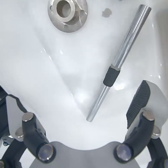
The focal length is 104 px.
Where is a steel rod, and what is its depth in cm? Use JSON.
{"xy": [123, 57], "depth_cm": 16.0}
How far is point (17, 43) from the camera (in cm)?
17.4
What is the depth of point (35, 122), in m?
0.077
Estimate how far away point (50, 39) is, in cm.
16.8
